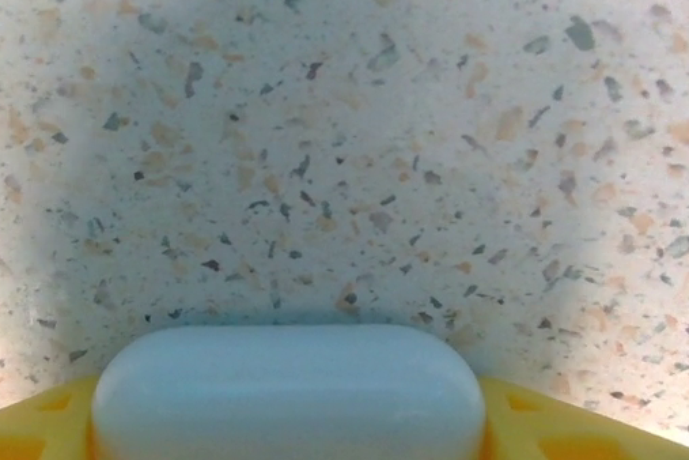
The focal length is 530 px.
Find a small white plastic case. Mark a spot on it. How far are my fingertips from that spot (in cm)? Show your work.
Where the fingertips would meet: pixel (291, 410), depth ≈ 9.3 cm
Small white plastic case: pixel (322, 428), depth ≈ 7.1 cm
Ahead = object depth − fingertip depth = 7.1 − 9.3 = -2.2 cm
Right of the fingertips ≈ 0.4 cm
Down from the fingertips ≈ -0.6 cm
Distance = √(ahead² + right² + down²) = √((-2.2)² + 0.4² + (-0.6)²) = 2.3 cm
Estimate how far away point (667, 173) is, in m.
0.079
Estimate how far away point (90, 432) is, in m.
0.075
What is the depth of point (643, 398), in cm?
9.2
